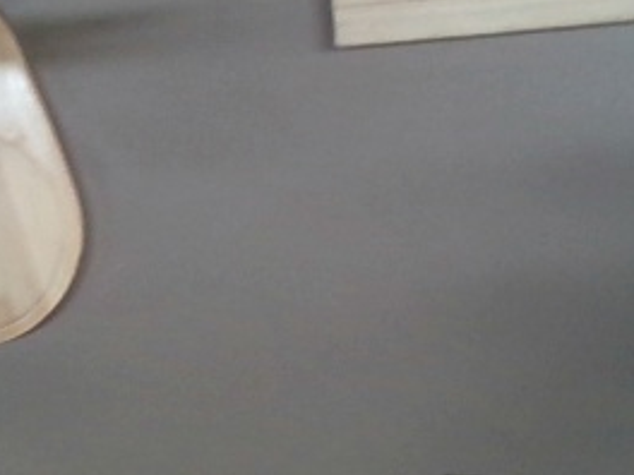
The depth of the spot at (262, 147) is 52.6 cm.
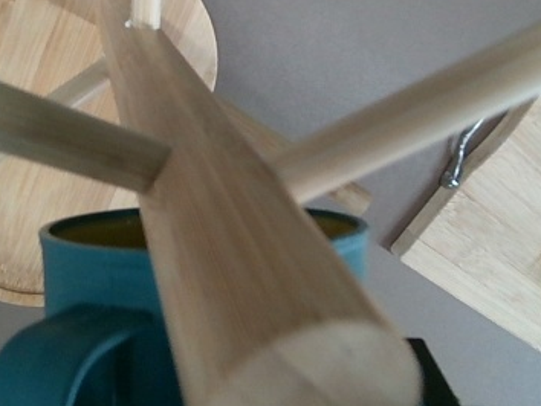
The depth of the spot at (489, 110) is 8.7 cm.
